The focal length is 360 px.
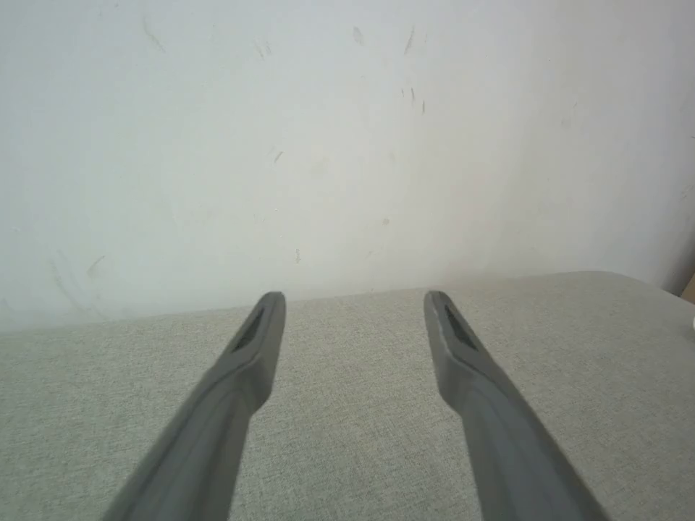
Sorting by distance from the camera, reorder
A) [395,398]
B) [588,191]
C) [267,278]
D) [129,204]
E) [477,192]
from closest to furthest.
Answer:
[395,398] < [129,204] < [267,278] < [477,192] < [588,191]

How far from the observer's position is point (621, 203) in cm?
66.8

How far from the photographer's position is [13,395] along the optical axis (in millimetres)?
223

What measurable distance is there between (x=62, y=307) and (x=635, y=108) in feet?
2.884

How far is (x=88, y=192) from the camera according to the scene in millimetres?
364

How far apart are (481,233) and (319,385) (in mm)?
425

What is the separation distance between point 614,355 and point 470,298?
0.457 feet

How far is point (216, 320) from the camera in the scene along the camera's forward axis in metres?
0.318

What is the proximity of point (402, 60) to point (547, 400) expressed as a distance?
37.5cm

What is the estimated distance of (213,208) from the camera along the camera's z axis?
16.25 inches

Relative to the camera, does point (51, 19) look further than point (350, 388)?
Yes

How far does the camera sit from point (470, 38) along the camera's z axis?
0.420 meters

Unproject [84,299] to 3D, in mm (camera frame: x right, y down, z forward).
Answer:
(-292, 43, 411)

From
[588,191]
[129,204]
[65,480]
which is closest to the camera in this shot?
[65,480]

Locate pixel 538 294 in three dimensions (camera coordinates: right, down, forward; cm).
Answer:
(23.0, 4.1, 42.1)

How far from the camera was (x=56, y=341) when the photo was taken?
280 millimetres

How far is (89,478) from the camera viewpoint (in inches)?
6.94

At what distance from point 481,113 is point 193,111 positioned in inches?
14.07

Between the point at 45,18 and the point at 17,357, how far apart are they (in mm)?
272

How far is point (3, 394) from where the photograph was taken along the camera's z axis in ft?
0.732

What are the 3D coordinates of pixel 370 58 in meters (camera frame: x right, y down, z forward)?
(0.025, -0.227, 0.393)

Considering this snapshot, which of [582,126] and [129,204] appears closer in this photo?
[129,204]

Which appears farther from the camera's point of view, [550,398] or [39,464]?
[550,398]
